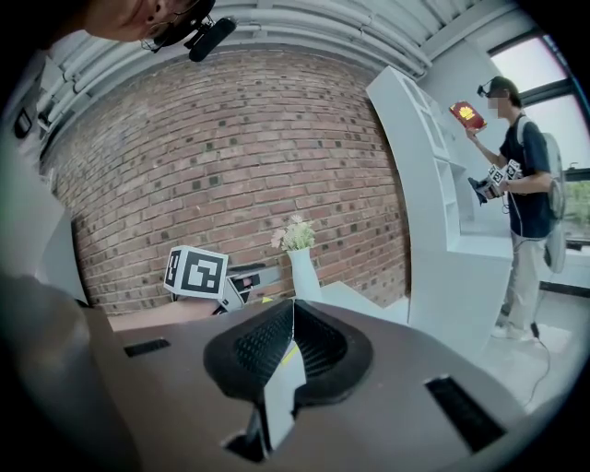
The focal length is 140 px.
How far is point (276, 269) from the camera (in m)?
0.262
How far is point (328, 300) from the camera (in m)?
0.512
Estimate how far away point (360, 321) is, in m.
0.071
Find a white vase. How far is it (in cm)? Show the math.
Position in the image: (306, 282)
Edges: (293, 278), (316, 274)
Apparent size = sqrt((316 - 293)^2 + (278 - 274)^2) = 23 px
Actual size ≈ 7.9 cm
Distance = focal length * actual size / apparent size = 140 * 7.9 / 23 = 48.1 cm
